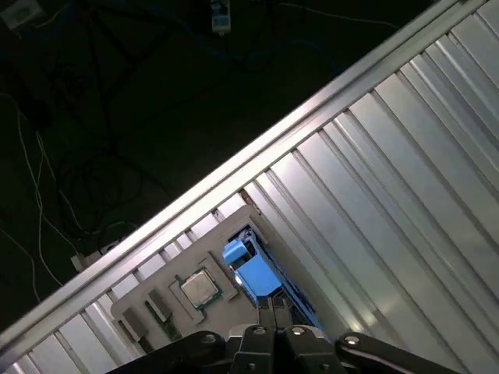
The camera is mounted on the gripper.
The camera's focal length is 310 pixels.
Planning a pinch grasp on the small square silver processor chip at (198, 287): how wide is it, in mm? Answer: I'd say 33 millimeters.
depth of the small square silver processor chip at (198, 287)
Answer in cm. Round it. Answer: It's 35 centimeters away.
